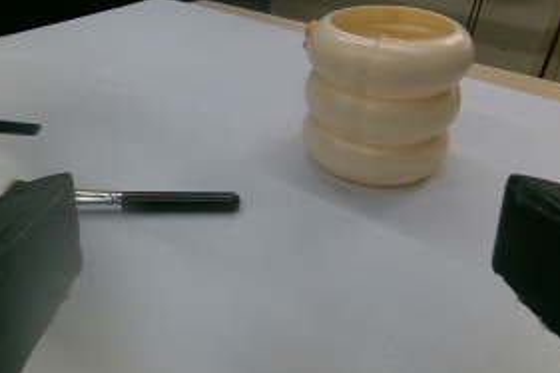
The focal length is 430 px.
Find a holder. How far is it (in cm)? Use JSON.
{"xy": [387, 90], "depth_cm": 24.8}
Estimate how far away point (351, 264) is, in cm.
23.6
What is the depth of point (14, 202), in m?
0.075
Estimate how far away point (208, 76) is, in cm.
45.3
